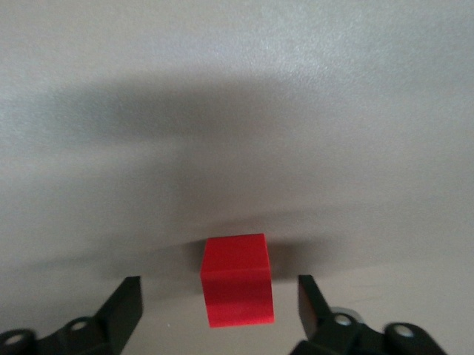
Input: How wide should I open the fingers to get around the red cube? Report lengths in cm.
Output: It measures about 3.5 cm.
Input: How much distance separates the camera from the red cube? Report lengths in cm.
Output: Estimated at 14.5 cm.
